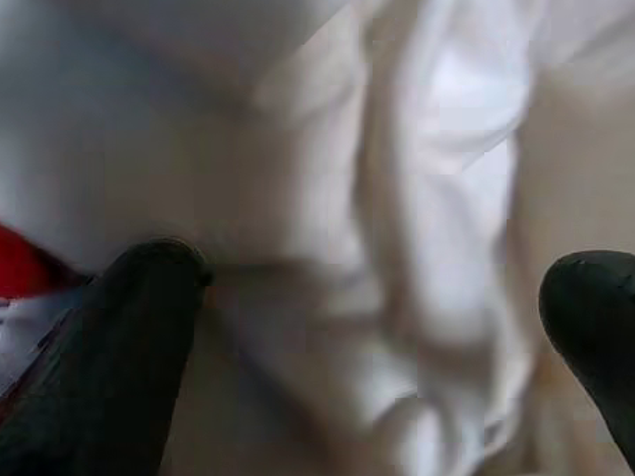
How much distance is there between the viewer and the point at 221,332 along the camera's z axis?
0.107 metres

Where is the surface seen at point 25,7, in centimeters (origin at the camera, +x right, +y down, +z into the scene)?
(-3.9, -3.1, 7.6)

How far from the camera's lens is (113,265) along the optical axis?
0.082m

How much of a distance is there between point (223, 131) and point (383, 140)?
0.104ft

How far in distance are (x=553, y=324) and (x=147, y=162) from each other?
75mm

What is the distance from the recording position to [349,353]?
0.363 feet

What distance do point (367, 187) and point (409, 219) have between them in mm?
12

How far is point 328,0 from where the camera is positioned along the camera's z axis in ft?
0.271

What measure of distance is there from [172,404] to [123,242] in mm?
29

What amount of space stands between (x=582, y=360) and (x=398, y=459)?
0.045 meters

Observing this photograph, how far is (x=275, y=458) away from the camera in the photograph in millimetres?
112

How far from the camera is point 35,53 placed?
0.078m

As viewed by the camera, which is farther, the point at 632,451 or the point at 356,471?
the point at 356,471

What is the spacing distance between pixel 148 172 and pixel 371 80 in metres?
0.041

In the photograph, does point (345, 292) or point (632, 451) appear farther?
point (345, 292)

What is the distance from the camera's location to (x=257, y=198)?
96 millimetres

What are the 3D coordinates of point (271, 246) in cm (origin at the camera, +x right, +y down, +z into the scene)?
(-0.8, 0.2, 9.9)

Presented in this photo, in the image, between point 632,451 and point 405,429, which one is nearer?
point 632,451

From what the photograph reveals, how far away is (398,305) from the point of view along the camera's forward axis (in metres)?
0.112

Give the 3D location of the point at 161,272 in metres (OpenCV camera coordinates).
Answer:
(-0.023, 0.005, 0.083)

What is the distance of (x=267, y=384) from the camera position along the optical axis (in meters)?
0.109
